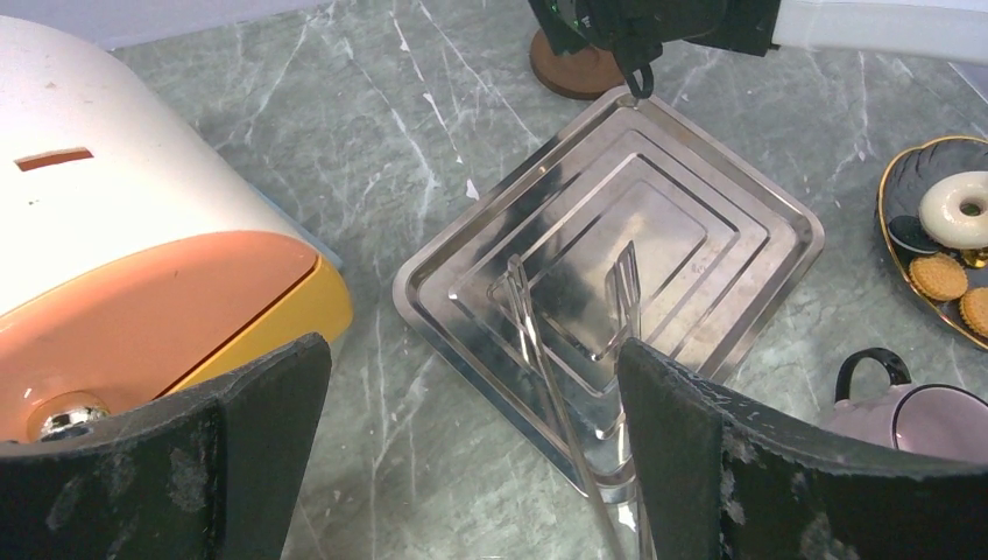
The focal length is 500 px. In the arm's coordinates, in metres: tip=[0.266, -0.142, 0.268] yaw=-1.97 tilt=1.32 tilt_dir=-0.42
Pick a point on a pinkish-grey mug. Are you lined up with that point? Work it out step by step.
Pinkish-grey mug: pixel (921, 420)
Where the gripper would land, going straight down: (457, 448)
Error right in the image ≈ 0.330 m
Error up in the image ≈ 0.018 m
Image right, in the arm's axes = (cos(yaw), sin(yaw)) = (cos(-1.97), sin(-1.97)) = (-0.389, -0.921)
Image up, in the arm's axes = (-sin(yaw), cos(yaw)) = (0.921, -0.389)
Move = error right × image right + error up × image up = 0.330 × (-0.389, -0.921) + 0.018 × (0.921, -0.389) = (-0.112, -0.311) m
New position = tip + move = (0.266, -0.142) + (-0.112, -0.311) = (0.154, -0.453) m
Length of the move = √((-0.112)² + (-0.311)²) = 0.331 m
Lined up (within 0.02 m)? 0.331 ≥ 0.02, so no
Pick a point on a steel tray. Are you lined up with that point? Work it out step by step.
Steel tray: pixel (769, 210)
Where the gripper would land, going straight down: (457, 448)
Error right in the image ≈ 0.296 m
Error up in the image ≈ 0.227 m
Image right, in the arm's axes = (cos(yaw), sin(yaw)) = (cos(-1.97), sin(-1.97)) = (-0.389, -0.921)
Image up, in the arm's axes = (-sin(yaw), cos(yaw)) = (0.921, -0.389)
Move = error right × image right + error up × image up = 0.296 × (-0.389, -0.921) + 0.227 × (0.921, -0.389) = (0.094, -0.361) m
New position = tip + move = (0.266, -0.142) + (0.094, -0.361) = (0.360, -0.503) m
Length of the move = √(0.094² + (-0.361)²) = 0.373 m
Lined up (within 0.02 m)? 0.373 ≥ 0.02, so no
